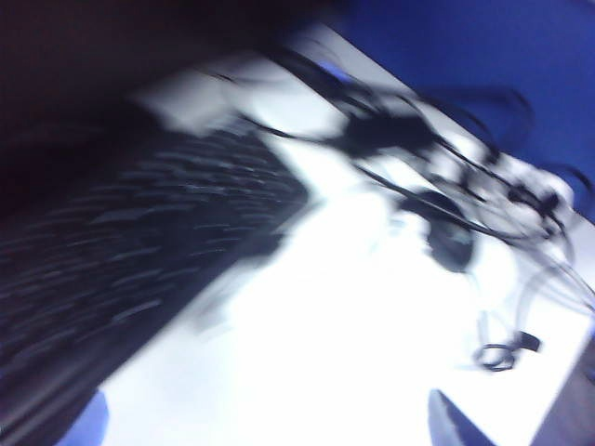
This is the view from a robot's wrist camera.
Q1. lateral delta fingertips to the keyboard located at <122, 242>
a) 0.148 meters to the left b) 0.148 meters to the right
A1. a)

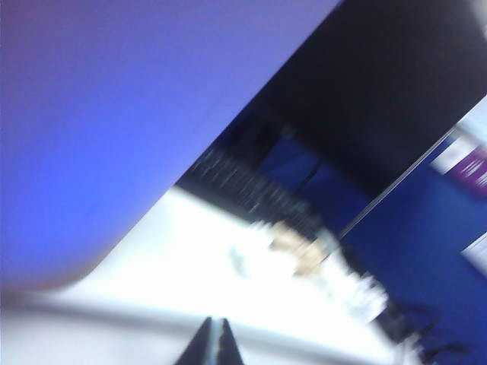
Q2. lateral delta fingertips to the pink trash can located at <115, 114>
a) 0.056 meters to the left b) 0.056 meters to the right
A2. a)

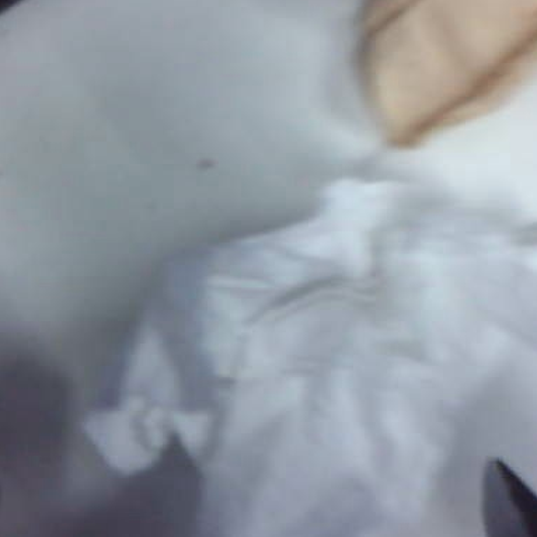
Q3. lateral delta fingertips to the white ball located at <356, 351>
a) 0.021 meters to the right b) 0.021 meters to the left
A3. a)

